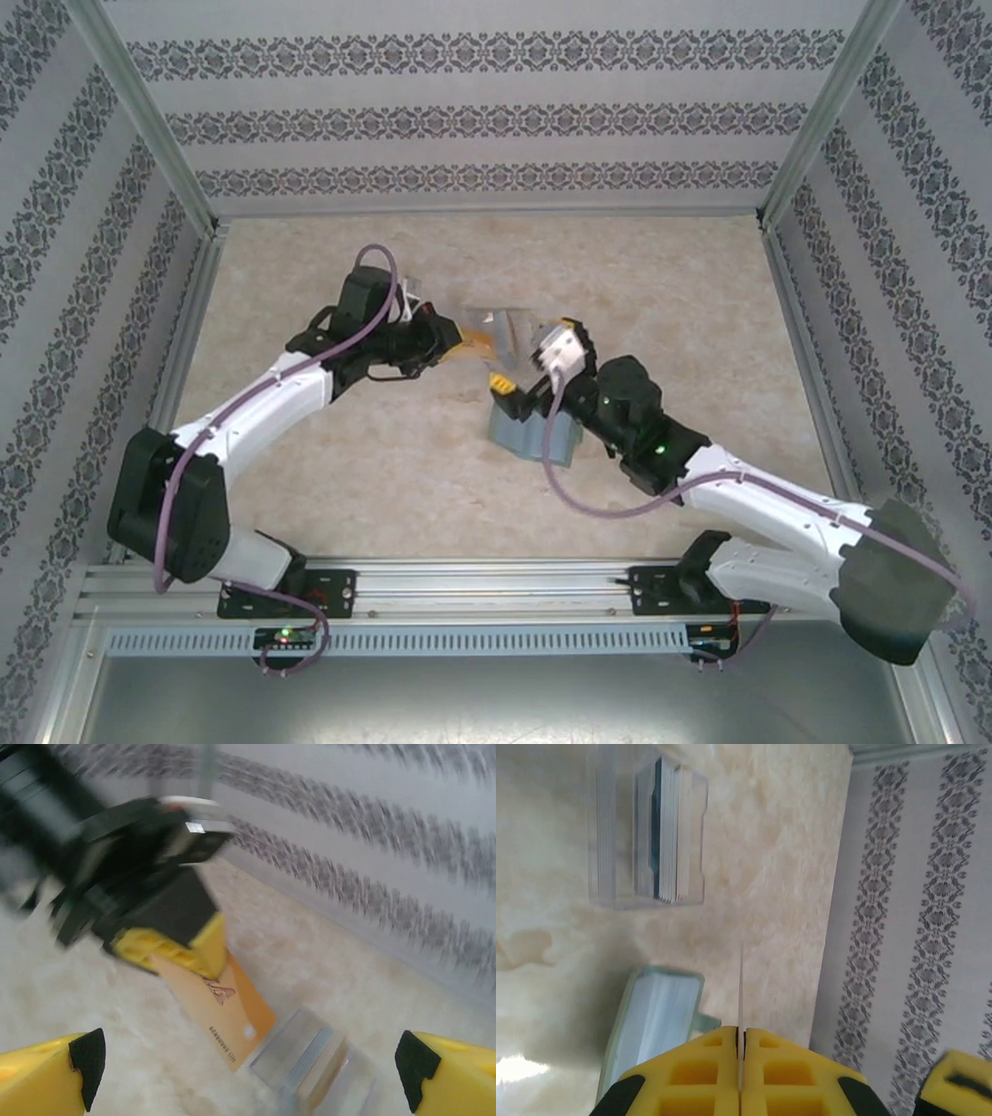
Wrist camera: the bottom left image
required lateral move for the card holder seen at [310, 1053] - right
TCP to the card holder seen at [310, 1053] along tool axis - 14.0 cm
